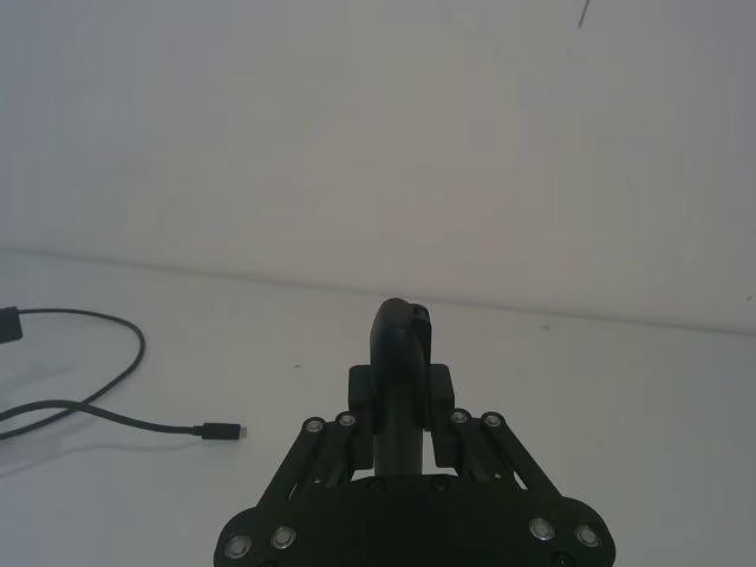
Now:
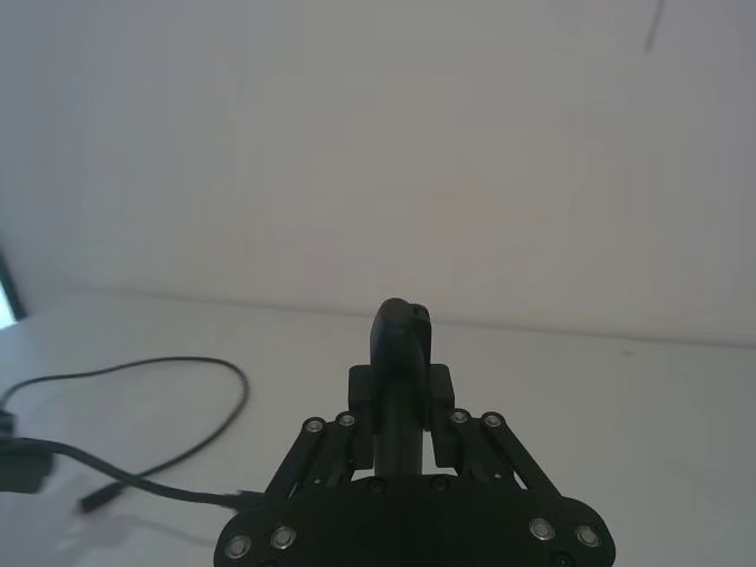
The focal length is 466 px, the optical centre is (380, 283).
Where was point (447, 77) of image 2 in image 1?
[402, 40]
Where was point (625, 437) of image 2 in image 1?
[561, 409]
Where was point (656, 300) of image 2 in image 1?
[597, 280]
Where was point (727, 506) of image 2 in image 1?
[649, 472]
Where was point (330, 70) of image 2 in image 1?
[279, 24]
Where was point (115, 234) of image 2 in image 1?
[39, 191]
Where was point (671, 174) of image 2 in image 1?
[617, 155]
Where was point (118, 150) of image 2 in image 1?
[42, 97]
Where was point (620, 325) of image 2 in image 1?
[563, 304]
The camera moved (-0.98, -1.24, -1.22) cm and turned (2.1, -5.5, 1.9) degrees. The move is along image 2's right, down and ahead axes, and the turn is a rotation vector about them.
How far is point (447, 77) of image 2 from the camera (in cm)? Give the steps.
Match in image 1: (402, 40)
Lens distortion: small
Without the rotation = (402, 40) rotated by (-2.1, 5.5, -1.9) degrees = (439, 58)
Disparity in y = 58 - 77 = -19 px
Pixels from centre = 58 - 283 = -225 px
Depth = (focal length · move down - pixels from centre · move ahead) / disparity = (466 · (-1.24) - (-225) · (-1.22)) / (-19) = (-577.84 - 274.5) / (-19) = -852.34 / (-19) = 44.9 cm
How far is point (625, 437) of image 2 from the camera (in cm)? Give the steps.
Match in image 1: (561, 409)
Lens distortion: small
Without the rotation = (561, 409) rotated by (-2.1, 5.5, -1.9) degrees = (622, 426)
Disparity in y = 426 - 437 = -11 px
Pixels from centre = 426 - 283 = 143 px
Depth = (focal length · move down - pixels from centre · move ahead) / disparity = (466 · (-1.24) - 143 · (-1.22)) / (-11) = (-577.84 - (-174.46)) / (-11) = -403.38 / (-11) = 36.7 cm
